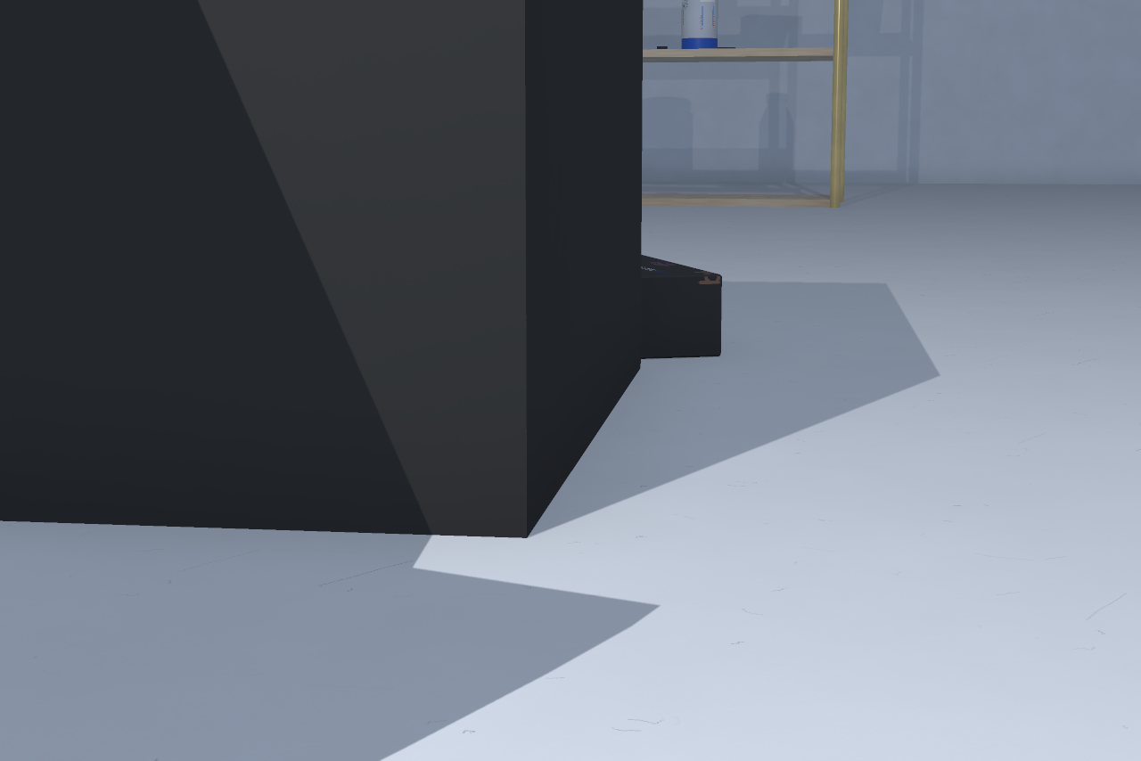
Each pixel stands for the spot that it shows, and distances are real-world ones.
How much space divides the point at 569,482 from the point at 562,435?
0.015 meters

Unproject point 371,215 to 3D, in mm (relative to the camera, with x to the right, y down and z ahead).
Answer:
(-48, -40, 400)

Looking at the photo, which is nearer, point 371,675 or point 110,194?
point 371,675

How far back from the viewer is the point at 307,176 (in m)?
0.401

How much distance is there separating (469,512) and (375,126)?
3.78 inches

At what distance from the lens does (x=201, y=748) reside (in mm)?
268

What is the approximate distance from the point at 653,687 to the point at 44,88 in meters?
0.220

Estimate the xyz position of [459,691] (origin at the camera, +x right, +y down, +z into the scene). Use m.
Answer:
(-0.020, 0.055, 0.295)

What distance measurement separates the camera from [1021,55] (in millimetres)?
3189

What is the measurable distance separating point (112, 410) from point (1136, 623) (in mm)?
245

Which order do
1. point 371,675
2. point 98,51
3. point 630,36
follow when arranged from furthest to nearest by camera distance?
point 630,36 > point 98,51 > point 371,675

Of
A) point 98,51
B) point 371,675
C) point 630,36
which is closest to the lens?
point 371,675

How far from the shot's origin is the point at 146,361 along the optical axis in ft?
1.355

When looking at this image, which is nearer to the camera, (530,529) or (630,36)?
(530,529)

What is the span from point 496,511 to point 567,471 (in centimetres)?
7.3

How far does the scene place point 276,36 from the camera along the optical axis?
1.302ft

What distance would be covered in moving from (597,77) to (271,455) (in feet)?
0.606

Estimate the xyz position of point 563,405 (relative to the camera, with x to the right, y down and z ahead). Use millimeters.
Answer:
(-2, 7, 467)

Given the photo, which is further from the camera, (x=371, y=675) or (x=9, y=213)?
(x=9, y=213)

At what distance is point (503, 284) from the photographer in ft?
1.306

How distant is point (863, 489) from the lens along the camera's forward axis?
462 mm

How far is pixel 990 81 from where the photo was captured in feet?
10.521

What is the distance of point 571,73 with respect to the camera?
47.0 cm
